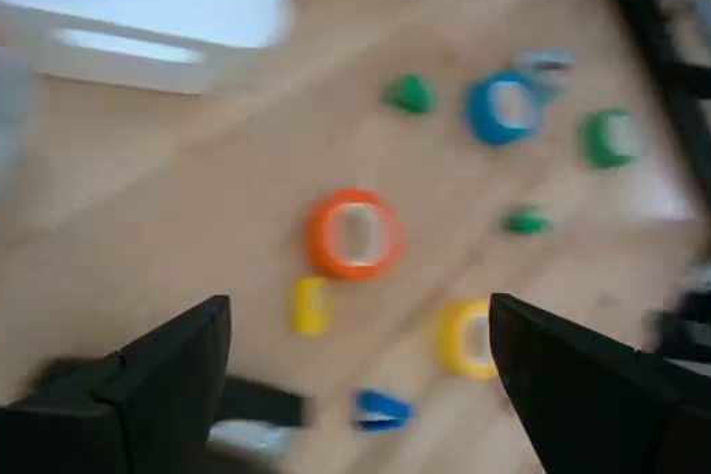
Operator: How far away is the orange tape from the hand's fingertips?
Robot: About 20.0 cm.
